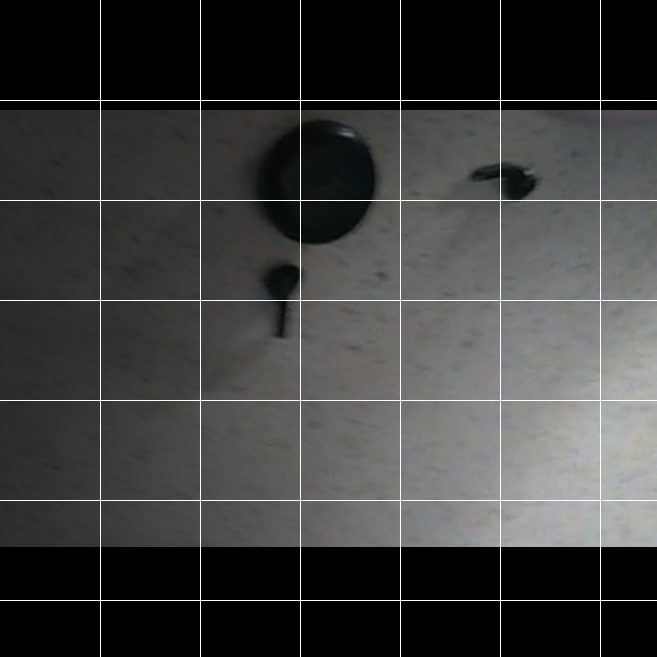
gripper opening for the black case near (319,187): 4.5 cm
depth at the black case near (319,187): 31.2 cm
